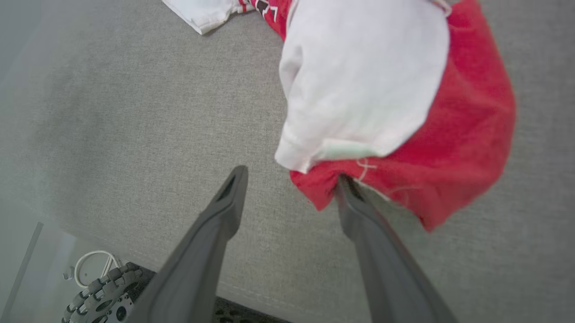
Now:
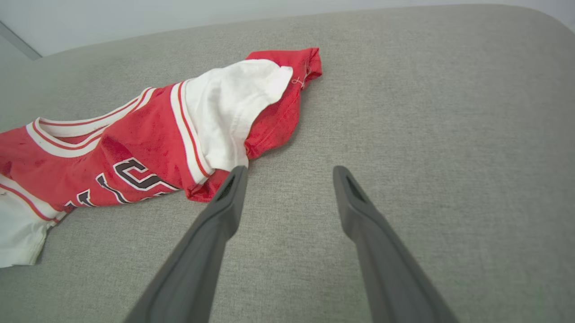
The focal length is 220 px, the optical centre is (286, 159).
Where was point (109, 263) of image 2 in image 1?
[187, 150]
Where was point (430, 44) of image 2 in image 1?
out of view
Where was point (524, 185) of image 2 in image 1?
out of view
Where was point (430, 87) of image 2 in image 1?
out of view
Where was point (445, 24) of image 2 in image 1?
out of view
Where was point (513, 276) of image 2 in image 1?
out of view
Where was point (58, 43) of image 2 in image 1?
out of view
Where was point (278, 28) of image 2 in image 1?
out of view
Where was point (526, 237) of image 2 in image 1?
out of view
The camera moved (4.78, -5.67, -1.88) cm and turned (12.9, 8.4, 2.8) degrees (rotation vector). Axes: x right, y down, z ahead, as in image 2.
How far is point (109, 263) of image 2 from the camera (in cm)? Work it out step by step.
Match in image 1: (187, 150)
Lens distortion: too large to triangulate
Depth by eye ≈ 19.4 cm
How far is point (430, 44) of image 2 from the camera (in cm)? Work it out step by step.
Match in image 1: out of view, so can't triangulate
Depth by eye ≈ 26.6 cm
